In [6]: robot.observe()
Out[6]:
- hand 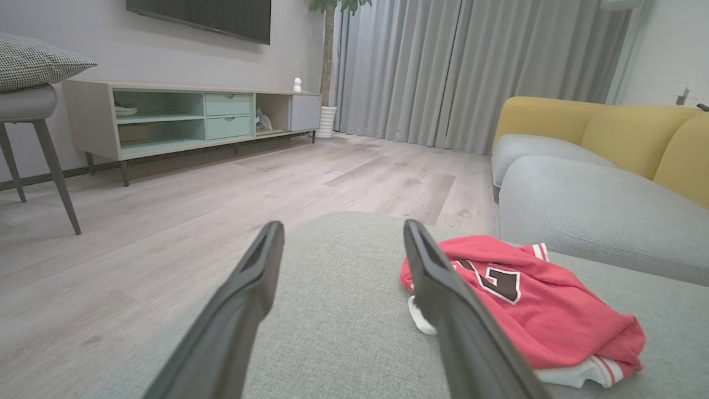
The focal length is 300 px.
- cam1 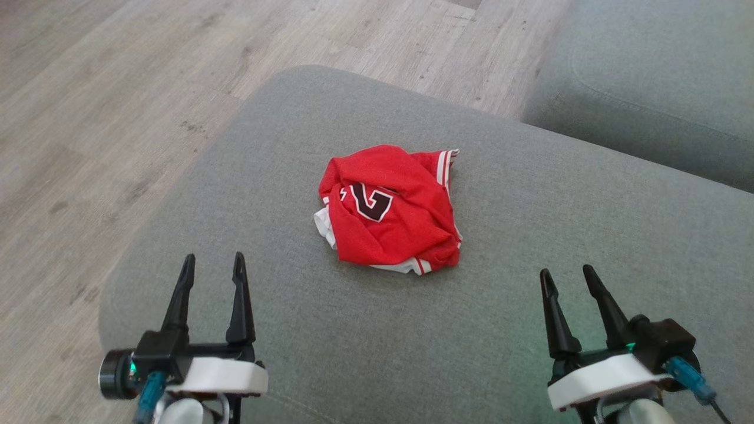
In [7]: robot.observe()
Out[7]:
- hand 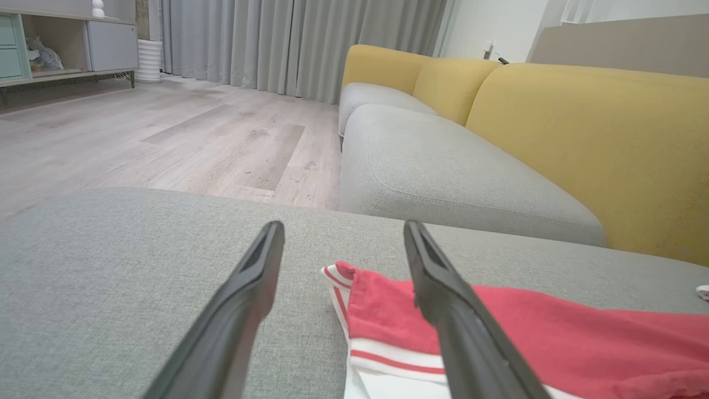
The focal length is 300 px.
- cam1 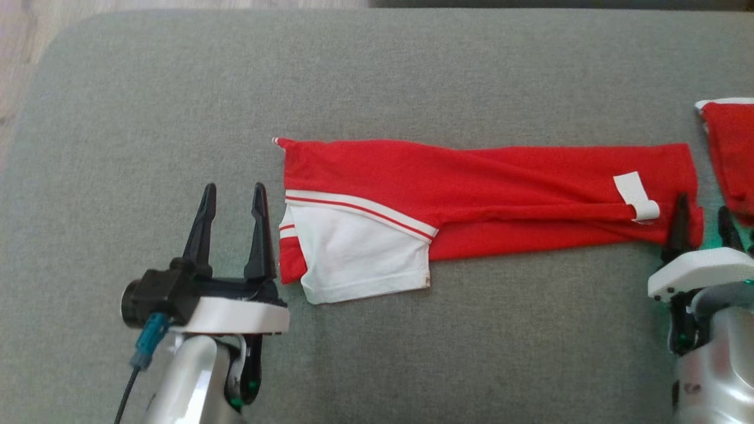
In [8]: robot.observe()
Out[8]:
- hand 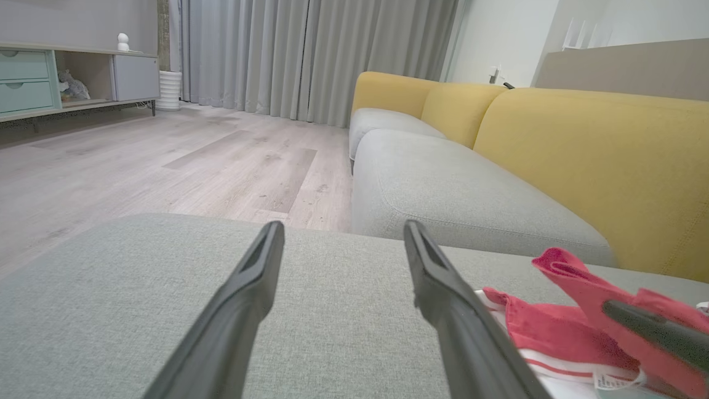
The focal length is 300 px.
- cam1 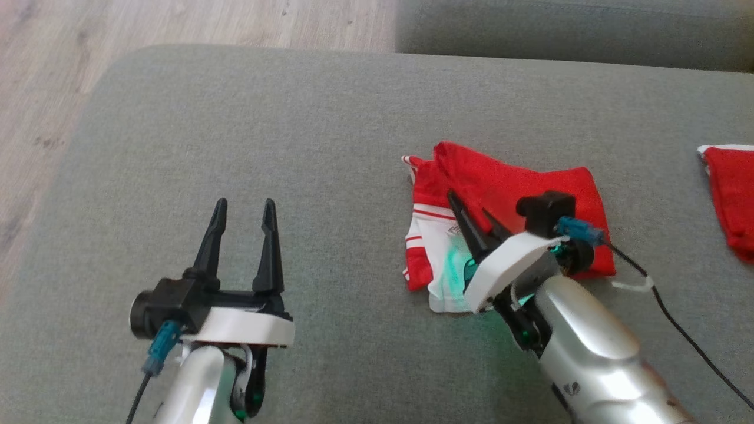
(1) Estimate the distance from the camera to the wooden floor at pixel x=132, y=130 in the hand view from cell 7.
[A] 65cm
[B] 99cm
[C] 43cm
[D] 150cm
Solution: D
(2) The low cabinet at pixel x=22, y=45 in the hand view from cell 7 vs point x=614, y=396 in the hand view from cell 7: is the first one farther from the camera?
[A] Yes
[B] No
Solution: A
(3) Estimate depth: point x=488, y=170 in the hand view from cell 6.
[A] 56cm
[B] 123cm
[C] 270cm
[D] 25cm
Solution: C
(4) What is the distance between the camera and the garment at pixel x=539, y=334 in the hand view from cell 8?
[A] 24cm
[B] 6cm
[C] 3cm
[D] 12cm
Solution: A
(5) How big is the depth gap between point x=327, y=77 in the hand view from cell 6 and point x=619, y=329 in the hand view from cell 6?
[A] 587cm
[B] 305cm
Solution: B
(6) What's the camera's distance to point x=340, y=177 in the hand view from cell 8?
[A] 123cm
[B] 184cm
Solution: B
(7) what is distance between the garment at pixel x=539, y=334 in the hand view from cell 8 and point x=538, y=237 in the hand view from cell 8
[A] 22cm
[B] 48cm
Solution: B
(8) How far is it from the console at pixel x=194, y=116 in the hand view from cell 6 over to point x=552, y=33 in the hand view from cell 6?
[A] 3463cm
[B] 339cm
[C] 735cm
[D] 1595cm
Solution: B
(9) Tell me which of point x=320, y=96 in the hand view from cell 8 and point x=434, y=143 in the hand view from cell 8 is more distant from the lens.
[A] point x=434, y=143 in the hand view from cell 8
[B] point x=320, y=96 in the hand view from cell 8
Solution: B
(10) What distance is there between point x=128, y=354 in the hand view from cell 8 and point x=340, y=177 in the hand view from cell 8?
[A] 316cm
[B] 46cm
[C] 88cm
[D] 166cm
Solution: D
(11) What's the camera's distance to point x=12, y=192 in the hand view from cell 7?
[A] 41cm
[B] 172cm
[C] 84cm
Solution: C
